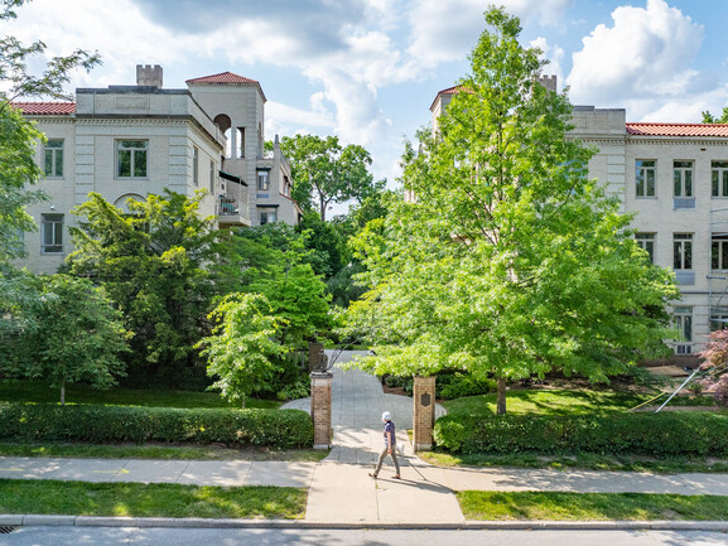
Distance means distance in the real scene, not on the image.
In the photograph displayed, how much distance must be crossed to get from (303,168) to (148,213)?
45.2m

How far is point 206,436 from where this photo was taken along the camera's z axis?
1363 centimetres

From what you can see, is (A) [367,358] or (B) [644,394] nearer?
(A) [367,358]

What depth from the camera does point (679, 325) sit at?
80.4ft

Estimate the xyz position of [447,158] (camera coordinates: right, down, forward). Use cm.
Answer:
(228, -315, 1489)

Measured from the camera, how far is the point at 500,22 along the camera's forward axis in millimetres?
14873

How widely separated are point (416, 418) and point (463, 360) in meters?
2.47

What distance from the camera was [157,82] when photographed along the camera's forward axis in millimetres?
25006

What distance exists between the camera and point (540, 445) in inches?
536

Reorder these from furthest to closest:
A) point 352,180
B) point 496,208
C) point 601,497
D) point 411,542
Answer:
point 352,180 > point 496,208 > point 601,497 > point 411,542

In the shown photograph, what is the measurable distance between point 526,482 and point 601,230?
586 centimetres

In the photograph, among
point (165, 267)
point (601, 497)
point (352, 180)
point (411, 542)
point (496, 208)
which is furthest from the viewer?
point (352, 180)

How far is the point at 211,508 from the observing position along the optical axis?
1019cm

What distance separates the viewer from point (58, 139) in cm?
2319

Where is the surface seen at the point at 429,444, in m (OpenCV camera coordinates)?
(1.69, 4.43, 14.02)

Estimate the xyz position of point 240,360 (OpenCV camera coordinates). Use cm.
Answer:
(-318, 224, 1394)

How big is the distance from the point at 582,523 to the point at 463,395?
10.1 metres

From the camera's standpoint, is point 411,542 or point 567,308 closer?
point 411,542

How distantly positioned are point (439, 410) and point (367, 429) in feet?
10.6

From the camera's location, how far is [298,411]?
14139 mm

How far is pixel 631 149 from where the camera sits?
2441cm

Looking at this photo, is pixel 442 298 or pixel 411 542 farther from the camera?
pixel 442 298

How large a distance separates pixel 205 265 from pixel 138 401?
223 inches
